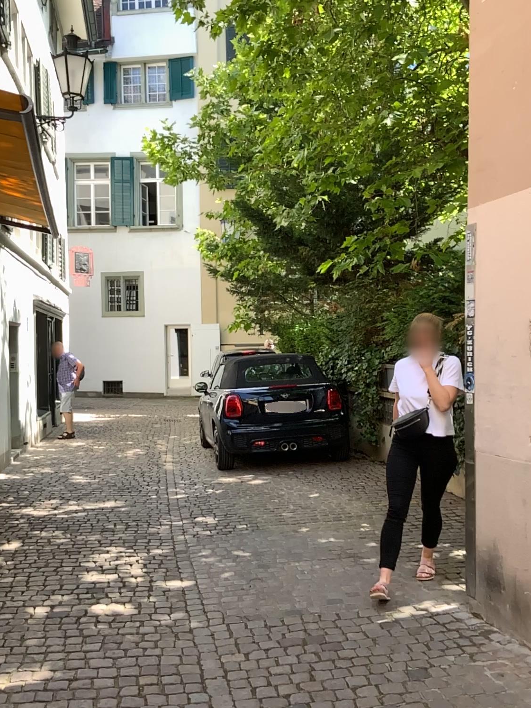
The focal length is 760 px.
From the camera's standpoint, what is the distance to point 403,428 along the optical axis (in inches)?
175

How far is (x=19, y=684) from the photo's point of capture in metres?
3.26

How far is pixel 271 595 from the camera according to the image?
14.4 feet

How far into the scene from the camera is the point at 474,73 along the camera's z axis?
13.3 ft

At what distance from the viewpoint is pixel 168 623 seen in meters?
3.99

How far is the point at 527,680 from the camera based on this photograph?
10.4 ft

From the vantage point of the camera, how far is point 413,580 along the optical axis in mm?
4496

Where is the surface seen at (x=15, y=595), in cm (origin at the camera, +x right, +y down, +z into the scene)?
(-147, 142, 444)

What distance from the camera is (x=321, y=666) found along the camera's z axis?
11.2 ft

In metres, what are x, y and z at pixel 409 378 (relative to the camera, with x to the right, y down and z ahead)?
(0.86, 0.15, 4.49)

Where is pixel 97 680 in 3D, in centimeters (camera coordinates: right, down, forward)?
(-73, 143, 330)

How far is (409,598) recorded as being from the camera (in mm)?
4236

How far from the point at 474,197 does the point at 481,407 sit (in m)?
1.12
